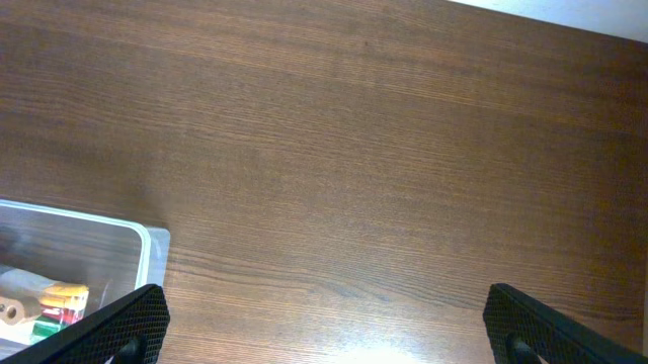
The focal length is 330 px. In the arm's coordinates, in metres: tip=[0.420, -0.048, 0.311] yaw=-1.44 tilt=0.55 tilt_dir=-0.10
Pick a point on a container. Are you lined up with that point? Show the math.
Container: at (99, 252)
Spot straight below the gripper: (287, 235)
Offset right in the picture ~ -0.221 m
Offset up in the picture ~ -0.020 m
Picture right, in the arm's axes = (cos(yaw), sin(yaw)) = (cos(-1.44), sin(-1.44)) = (0.130, -0.991)
Picture up, in the arm's axes = (-sin(yaw), cos(yaw)) = (0.991, 0.130)
Move = offset right * picture right + offset up * picture up = -0.221 * (0.130, -0.991) + (-0.020) * (0.991, 0.130) = (-0.049, 0.216) m
Goal = tip + move = (0.420, -0.048) + (-0.049, 0.216) = (0.371, 0.168) m
Length of the move = sqrt((-0.049)**2 + 0.216**2) = 0.221 m
Lined up (within 0.02 m)? 0.221 >= 0.02, so no
